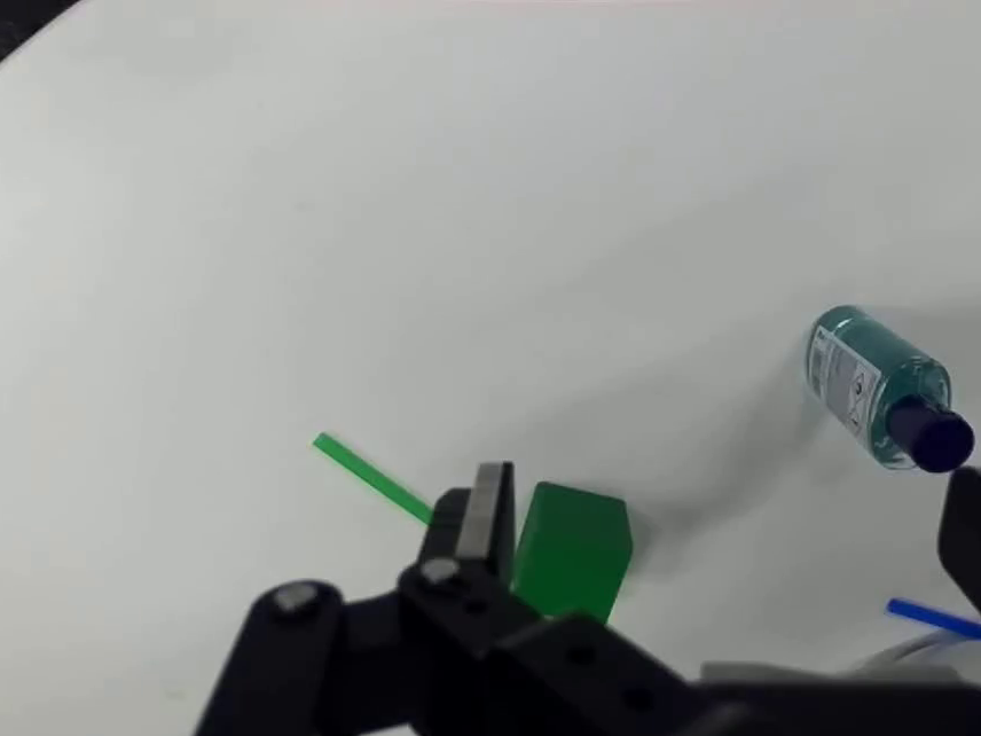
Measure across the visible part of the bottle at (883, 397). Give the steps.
Physical span ≈ 4.6 cm
Endpoints: (848, 431), (927, 355)
Span in the image = √((927 - 848)² + (431 - 355)²) = 110 px
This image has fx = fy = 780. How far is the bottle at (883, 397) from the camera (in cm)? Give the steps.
Distance from the camera = focal length × physical span / span in the image = 780 × 4.6 / 110 = 32.6 cm
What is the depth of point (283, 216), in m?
0.36
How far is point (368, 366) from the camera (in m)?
0.39
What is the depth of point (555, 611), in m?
0.39
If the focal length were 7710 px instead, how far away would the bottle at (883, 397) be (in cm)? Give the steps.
Distance from the camera = focal length × physical span / span in the image = 7710 × 4.6 / 110 = 322.4 cm
